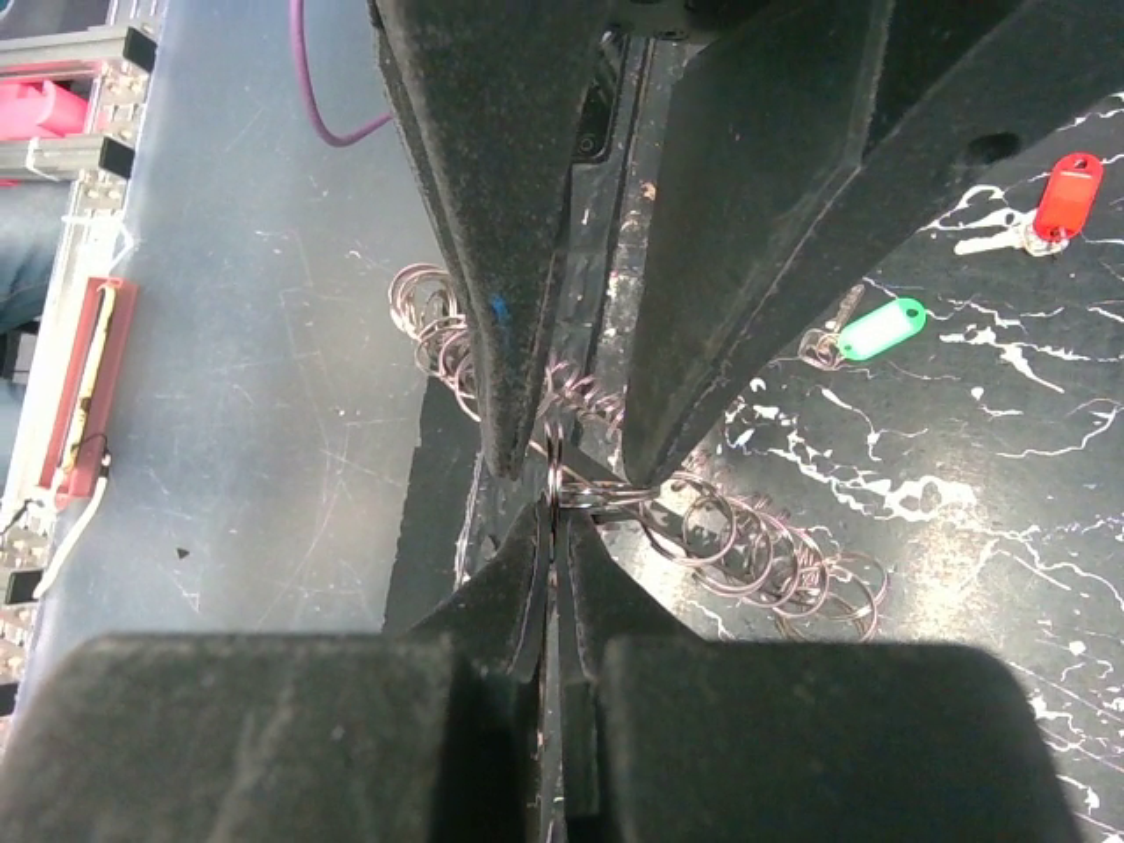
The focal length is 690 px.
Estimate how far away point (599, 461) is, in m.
0.448
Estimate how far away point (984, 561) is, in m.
0.361
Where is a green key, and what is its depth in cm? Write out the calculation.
Position in the image: (887, 325)
Edge pixels: (840, 351), (923, 307)
Apparent size = √((923 − 840)² + (351 − 307)²) = 94 px
True size ≈ 5.1 cm
Distance = focal length × true size ÷ apparent size = 690 × 5.1 ÷ 94 = 37.4 cm
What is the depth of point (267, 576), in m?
0.542
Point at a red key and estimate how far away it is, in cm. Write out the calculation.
Position in the image: (1075, 180)
Edge pixels: (1053, 241), (1084, 153)
Apparent size = √((1084 − 1053)² + (241 − 153)²) = 93 px
True size ≈ 5.0 cm
Distance = focal length × true size ÷ apparent size = 690 × 5.0 ÷ 93 = 37.1 cm
